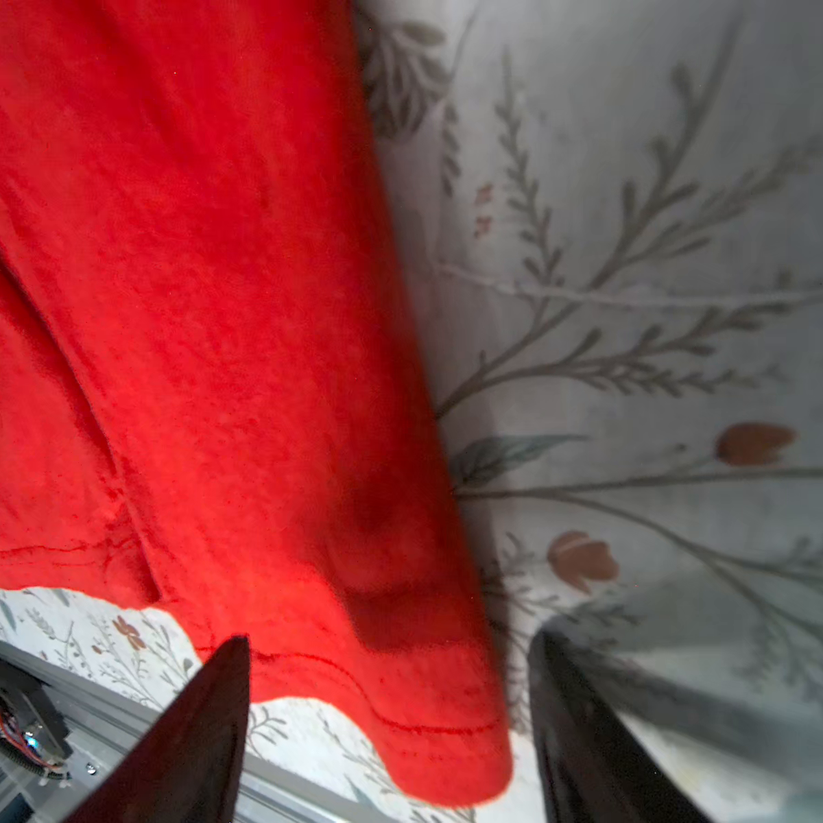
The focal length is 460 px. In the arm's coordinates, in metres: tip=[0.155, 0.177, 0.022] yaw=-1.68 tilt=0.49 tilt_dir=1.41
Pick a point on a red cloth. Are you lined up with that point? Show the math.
Red cloth: pixel (73, 207)
Spot straight below the gripper: (395, 651)
Offset right in the image ≈ -0.072 m
Offset up in the image ≈ 0.080 m
Image right, in the arm's axes = (cos(yaw), sin(yaw)) = (cos(-1.68), sin(-1.68)) = (-0.109, -0.994)
Image up, in the arm's axes = (-sin(yaw), cos(yaw)) = (0.994, -0.109)
Move = offset right × image right + offset up × image up = -0.072 × (-0.109, -0.994) + 0.080 × (0.994, -0.109) = (0.087, 0.063) m
New position = tip + move = (0.155, 0.177) + (0.087, 0.063) = (0.242, 0.240) m
Distance to move = √(0.087² + 0.063²) = 0.107 m
Lined up (within 0.02 m)? 0.107 ≥ 0.02, so no
